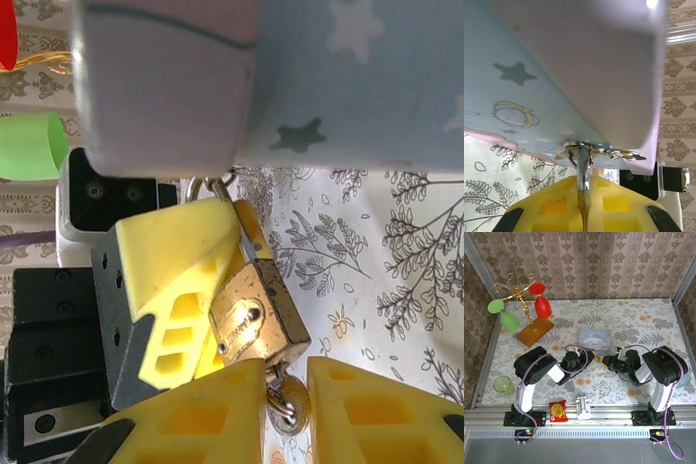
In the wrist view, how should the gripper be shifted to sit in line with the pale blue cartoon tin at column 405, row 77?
Right 1.2 centimeters / up 7.0 centimeters.
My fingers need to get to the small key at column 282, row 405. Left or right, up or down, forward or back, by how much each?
Left 0.1 centimeters / down 1.0 centimeters / back 0.0 centimeters.
